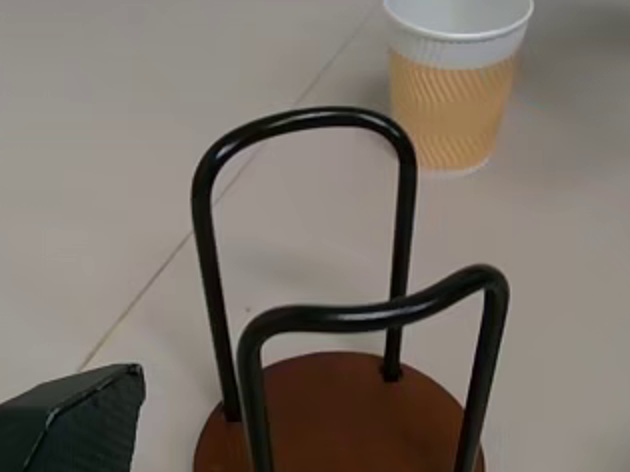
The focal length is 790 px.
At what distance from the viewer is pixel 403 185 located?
24.2cm

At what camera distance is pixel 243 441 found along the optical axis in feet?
0.931

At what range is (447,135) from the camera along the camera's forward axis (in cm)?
40.5

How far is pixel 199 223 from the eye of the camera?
23.1 cm

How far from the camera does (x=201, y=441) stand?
0.286m

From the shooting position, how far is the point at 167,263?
14.88 inches

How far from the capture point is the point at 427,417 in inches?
11.33

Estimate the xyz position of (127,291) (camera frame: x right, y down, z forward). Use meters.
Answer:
(-0.087, 0.026, 0.364)

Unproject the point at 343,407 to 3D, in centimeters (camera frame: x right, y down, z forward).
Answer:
(1.1, 6.5, 29.4)

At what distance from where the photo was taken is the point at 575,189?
0.410 metres

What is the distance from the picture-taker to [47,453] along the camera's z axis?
2.77 inches
